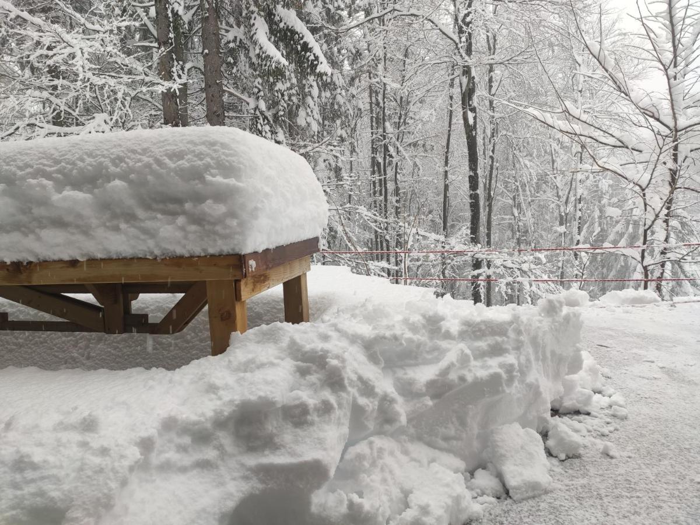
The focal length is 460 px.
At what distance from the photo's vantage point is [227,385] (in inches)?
69.2

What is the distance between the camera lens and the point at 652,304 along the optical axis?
5.49m

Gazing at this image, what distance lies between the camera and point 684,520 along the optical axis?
1809 mm

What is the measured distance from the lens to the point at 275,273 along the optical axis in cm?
266

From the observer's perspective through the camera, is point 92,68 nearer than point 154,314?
No

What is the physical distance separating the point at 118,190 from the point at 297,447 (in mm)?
1343

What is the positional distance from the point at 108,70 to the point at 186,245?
24.3 ft

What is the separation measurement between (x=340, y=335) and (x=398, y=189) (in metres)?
12.0

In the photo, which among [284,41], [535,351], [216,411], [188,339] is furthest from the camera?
[284,41]

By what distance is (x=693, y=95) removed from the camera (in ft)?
21.8

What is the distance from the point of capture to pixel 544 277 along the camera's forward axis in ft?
34.0

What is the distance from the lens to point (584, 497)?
6.47ft

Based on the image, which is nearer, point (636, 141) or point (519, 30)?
point (636, 141)

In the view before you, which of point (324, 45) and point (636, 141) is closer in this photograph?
point (636, 141)

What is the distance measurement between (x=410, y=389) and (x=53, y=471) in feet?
4.67

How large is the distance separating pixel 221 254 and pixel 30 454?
98 centimetres

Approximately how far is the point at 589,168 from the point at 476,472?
626 centimetres

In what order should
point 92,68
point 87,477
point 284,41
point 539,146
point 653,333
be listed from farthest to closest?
point 539,146 → point 284,41 → point 92,68 → point 653,333 → point 87,477

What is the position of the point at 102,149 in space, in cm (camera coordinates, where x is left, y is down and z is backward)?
(112, -51, -206)

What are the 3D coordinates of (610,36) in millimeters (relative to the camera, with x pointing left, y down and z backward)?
(-7381, -6405, -12945)

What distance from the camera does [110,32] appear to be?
24.0ft

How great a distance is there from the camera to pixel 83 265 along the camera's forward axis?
218 cm

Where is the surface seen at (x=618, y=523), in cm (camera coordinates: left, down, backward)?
(-106, 103, -180)
